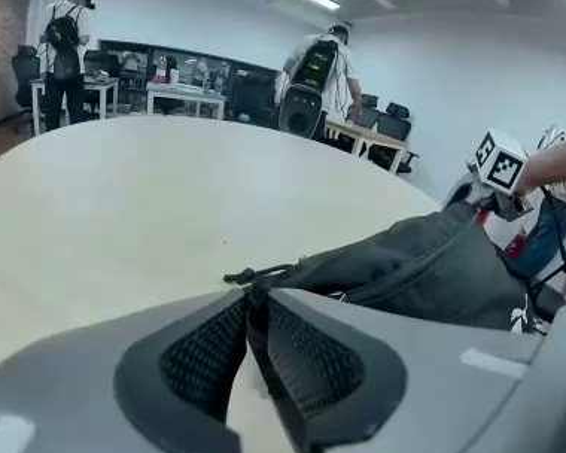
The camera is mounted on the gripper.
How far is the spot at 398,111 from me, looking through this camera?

273.6 centimetres

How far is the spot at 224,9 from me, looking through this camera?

268.3 centimetres

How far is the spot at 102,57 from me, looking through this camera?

212.2 centimetres

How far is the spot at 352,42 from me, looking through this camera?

323.5 centimetres

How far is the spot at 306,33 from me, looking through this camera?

352.2 centimetres

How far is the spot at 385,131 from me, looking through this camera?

286.6 centimetres

